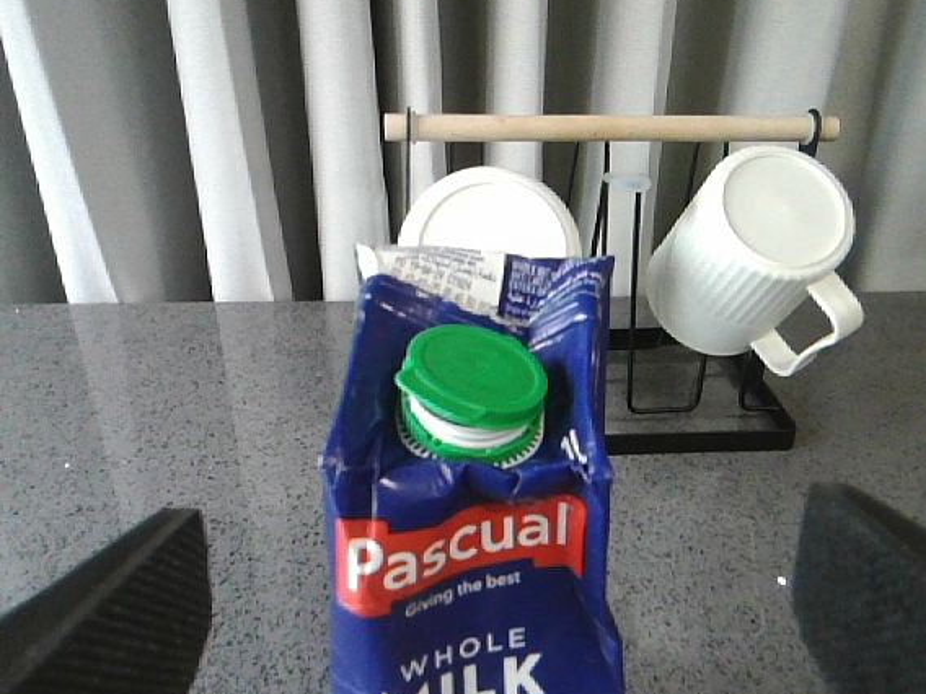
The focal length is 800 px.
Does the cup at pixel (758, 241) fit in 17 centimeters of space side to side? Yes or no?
yes
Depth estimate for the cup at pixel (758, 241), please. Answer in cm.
38.4 centimeters
